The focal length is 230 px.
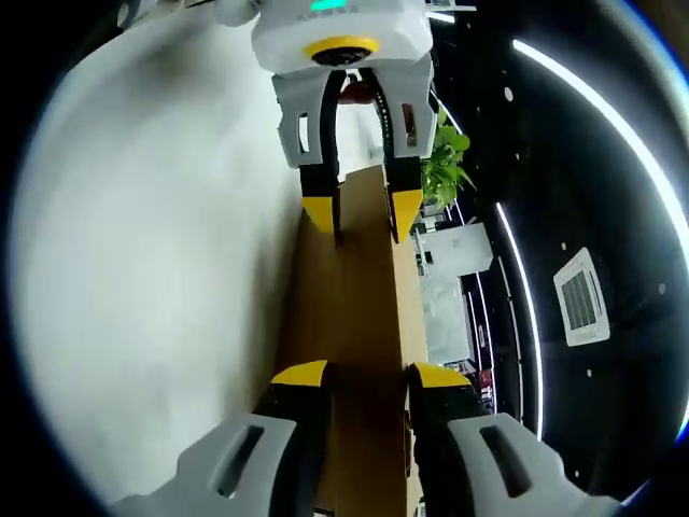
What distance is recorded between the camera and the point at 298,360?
0.451ft

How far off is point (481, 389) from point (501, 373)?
257.7 cm

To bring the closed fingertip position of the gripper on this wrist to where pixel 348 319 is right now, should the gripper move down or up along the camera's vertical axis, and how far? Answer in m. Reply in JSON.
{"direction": "up", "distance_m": 0.022}

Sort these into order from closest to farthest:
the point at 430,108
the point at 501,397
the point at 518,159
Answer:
the point at 430,108 < the point at 518,159 < the point at 501,397

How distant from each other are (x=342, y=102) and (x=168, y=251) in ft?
0.553

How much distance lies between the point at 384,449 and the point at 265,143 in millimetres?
270

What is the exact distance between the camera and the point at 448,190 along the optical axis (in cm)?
69.8

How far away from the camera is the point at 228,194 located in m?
0.148

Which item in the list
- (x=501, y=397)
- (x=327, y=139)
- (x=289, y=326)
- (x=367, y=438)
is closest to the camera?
(x=367, y=438)

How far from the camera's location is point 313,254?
0.184 m

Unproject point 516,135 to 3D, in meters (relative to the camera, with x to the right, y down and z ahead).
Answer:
(2.366, -1.936, 2.428)

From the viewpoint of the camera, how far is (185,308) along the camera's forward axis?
100mm

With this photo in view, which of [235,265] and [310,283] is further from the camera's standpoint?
[310,283]

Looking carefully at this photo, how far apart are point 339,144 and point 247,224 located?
358mm

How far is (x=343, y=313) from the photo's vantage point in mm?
135

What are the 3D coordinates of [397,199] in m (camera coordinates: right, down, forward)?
(0.026, -0.044, 0.153)

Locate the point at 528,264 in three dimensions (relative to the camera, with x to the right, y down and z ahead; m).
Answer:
(2.854, 0.031, 3.097)

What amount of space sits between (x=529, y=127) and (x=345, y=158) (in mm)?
3293

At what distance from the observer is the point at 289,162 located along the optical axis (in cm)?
14.2

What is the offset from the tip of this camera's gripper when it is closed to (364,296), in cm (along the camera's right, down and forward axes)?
(-0.9, -3.5, 0.8)

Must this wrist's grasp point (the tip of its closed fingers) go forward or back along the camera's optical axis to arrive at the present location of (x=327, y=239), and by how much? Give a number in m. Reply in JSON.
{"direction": "forward", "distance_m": 0.054}

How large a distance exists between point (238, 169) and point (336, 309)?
141mm

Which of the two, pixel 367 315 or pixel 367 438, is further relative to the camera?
pixel 367 315

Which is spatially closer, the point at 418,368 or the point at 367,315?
the point at 418,368

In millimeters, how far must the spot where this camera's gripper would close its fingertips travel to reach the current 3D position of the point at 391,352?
20

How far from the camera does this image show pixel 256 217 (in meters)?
0.177

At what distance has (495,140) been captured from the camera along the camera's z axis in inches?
120.43
